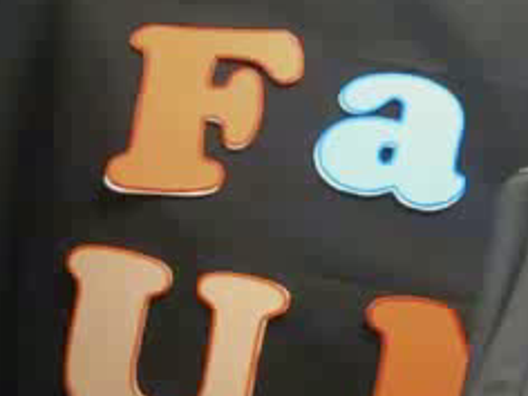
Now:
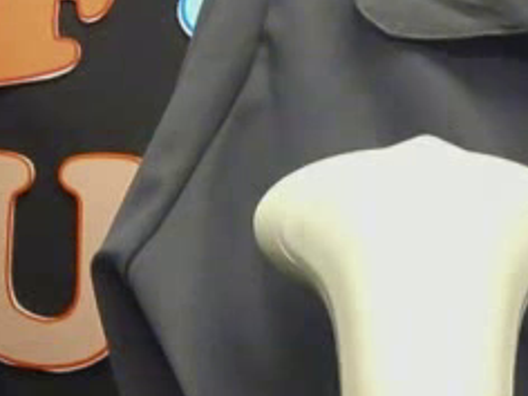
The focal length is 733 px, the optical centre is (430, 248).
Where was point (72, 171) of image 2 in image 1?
[211, 284]
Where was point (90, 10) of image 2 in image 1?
[234, 137]
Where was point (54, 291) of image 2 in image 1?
[179, 387]
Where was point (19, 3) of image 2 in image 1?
[165, 116]
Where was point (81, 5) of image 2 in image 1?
[226, 131]
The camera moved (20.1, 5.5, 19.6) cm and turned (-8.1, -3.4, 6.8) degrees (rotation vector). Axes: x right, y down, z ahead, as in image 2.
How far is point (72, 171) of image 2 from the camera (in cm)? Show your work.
In image 1: (211, 284)
Lens distortion: too large to triangulate
Depth by eye ≈ 88.6 cm
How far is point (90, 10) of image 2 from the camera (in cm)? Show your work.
In image 1: (234, 137)
Lens distortion: too large to triangulate
Depth by eye ≈ 90.4 cm
